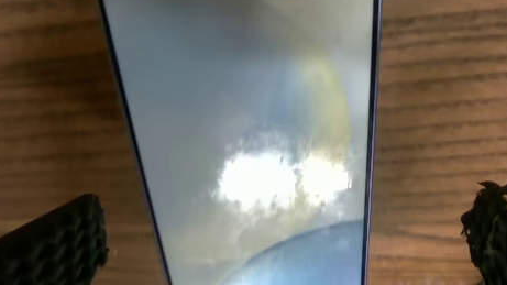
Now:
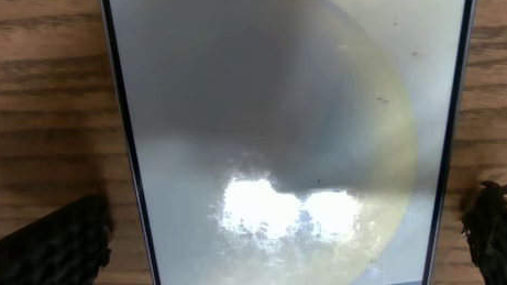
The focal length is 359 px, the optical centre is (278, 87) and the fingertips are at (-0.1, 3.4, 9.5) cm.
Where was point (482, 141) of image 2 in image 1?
[406, 108]
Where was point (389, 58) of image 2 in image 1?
[323, 46]
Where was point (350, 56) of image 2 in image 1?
[290, 49]
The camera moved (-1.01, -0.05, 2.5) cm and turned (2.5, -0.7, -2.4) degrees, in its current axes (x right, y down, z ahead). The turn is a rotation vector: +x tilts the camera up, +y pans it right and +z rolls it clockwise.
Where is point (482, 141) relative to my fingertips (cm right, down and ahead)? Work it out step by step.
Match in image 1: (406, 108)
Lens distortion: small
With the camera's turn undone = (406, 108) rotated by (-2.5, 0.7, 2.4) degrees = (410, 129)
Disparity in x = 410 - 482 = -72 px
Pixels from centre = 410 - 278 = 132 px
Depth = (focal length · move right - pixels from centre · move ahead) / disparity = (359 · (-1.01) - 132 · 2.5) / (-72) = (-362.59 - 330) / (-72) = -692.59 / (-72) = 9.6 cm
Right of the camera = (x - centre x) · depth / focal length = (482 - 278) · 9.6 / 359 = 5.5 cm
Down from the camera = (y - centre y) · depth / focal length = (141 - 87) · 9.6 / 359 = 1.4 cm
From the fingertips = (right, down, depth) - fingertips = (5.5, 1.4, 9.6) - (-0.1, 3.4, 9.5) = (5.6, -2.0, 0.1) cm
Between the fingers? no
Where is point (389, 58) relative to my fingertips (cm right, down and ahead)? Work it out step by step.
Match in image 1: (323, 46)
Lens distortion: small
With the camera's turn undone = (323, 46) rotated by (-2.5, 0.7, 2.4) degrees = (329, 64)
Disparity in x = 329 - 389 = -60 px
Pixels from centre = 329 - 278 = 51 px
Depth = (focal length · move right - pixels from centre · move ahead) / disparity = (359 · (-1.01) - 51 · 2.5) / (-60) = (-362.59 - 127.5) / (-60) = -490.09 / (-60) = 8.2 cm
Right of the camera = (x - centre x) · depth / focal length = (389 - 278) · 8.2 / 359 = 2.5 cm
Down from the camera = (y - centre y) · depth / focal length = (58 - 87) · 8.2 / 359 = -0.7 cm
From the fingertips = (right, down, depth) - fingertips = (2.5, -0.7, 8.2) - (-0.1, 3.4, 9.5) = (2.6, -4.1, -1.3) cm
Between the fingers? no
